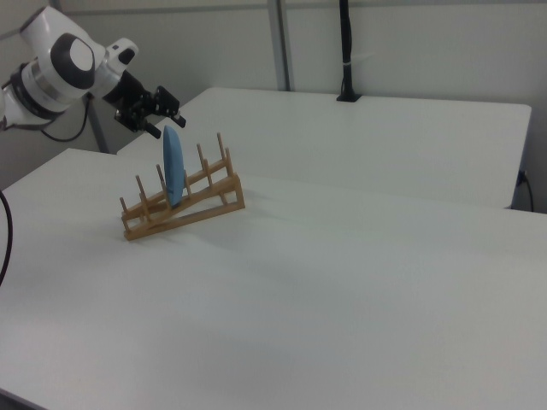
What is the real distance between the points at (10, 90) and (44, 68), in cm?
8.2
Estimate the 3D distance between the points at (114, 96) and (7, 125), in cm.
22.5
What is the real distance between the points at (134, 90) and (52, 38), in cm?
19.0
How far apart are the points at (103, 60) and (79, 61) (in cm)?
10.0
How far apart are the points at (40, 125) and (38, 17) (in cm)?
18.9
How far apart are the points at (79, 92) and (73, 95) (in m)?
0.011
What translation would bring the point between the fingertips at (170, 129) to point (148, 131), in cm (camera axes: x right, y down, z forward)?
-4.9, 0.6, -0.3
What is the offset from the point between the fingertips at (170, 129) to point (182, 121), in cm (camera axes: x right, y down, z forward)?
3.3, -1.2, -3.6
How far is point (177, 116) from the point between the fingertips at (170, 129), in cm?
5.8
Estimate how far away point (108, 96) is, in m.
1.045
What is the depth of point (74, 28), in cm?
94.9
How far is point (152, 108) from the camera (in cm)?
109.3
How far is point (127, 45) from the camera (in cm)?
101.0
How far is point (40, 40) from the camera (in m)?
0.894
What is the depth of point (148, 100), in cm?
107.3
